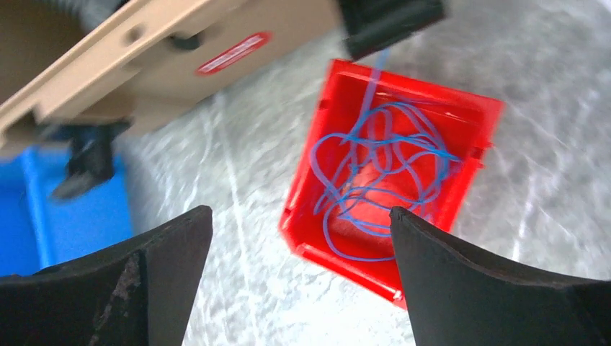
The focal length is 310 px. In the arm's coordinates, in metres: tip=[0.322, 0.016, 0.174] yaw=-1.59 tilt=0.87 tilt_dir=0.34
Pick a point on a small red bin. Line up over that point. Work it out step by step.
Small red bin: at (463, 127)
Spot straight below the gripper: (372, 178)
Offset right in the picture ~ 0.078 m
Offset up in the picture ~ 0.048 m
Picture right, in the arm's axes = (cos(yaw), sin(yaw)) = (cos(-1.59), sin(-1.59)) = (-0.019, -1.000)
Picture up, in the arm's axes = (-sin(yaw), cos(yaw)) = (1.000, -0.019)
Move = offset right * picture right + offset up * picture up = 0.078 * (-0.019, -1.000) + 0.048 * (1.000, -0.019) = (0.047, -0.079) m
New position = tip + move = (0.322, 0.016) + (0.047, -0.079) = (0.369, -0.063) m
Distance to move = sqrt(0.047**2 + (-0.079)**2) = 0.092 m
Lined up before moving (within 0.02 m)? 0.092 >= 0.02, so no
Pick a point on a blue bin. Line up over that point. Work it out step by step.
Blue bin: at (54, 231)
Spot straight below the gripper: (372, 178)
Offset right in the picture ~ -0.325 m
Offset up in the picture ~ -0.059 m
Picture right, in the arm's axes = (cos(yaw), sin(yaw)) = (cos(-1.59), sin(-1.59)) = (-0.019, -1.000)
Picture up, in the arm's axes = (-sin(yaw), cos(yaw)) = (1.000, -0.019)
Move = offset right * picture right + offset up * picture up = -0.325 * (-0.019, -1.000) + (-0.059) * (1.000, -0.019) = (-0.053, 0.326) m
New position = tip + move = (0.322, 0.016) + (-0.053, 0.326) = (0.269, 0.342) m
Distance to move = sqrt((-0.053)**2 + 0.326**2) = 0.330 m
Lined up before moving (within 0.02 m)? 0.330 >= 0.02, so no
